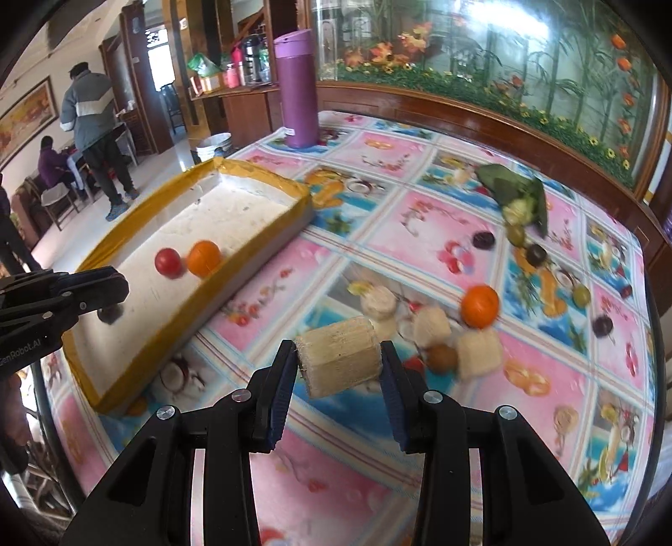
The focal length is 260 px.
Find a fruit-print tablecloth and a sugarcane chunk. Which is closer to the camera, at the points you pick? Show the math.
Fruit-print tablecloth: at (420, 219), depth ≈ 27.6 cm
Sugarcane chunk: at (338, 360), depth ≈ 10.1 cm
Comparison: 10.1 < 27.6
Answer: sugarcane chunk
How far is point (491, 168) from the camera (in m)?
0.297
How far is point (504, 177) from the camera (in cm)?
28.4
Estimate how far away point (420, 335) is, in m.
0.175
